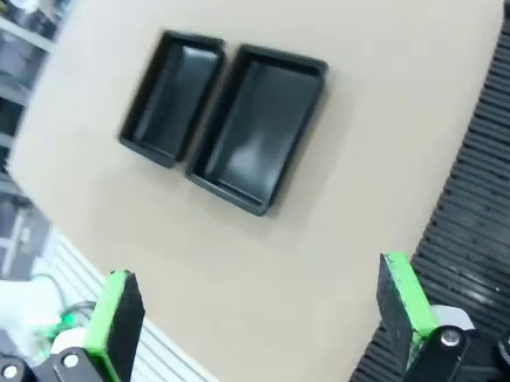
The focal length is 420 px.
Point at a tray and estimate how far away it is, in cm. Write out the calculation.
Pixel: (262, 113)
Endpoints: (225, 198), (287, 54)
Span in pixels = √((287 - 225)² + (198 - 54)²) = 157 px
Real span ≈ 18.7 cm
Depth = focal length × real span / span in pixels = 420 × 18.7 / 157 = 50.0 cm
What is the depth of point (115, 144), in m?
0.666
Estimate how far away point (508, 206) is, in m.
0.346
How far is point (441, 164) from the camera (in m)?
0.407
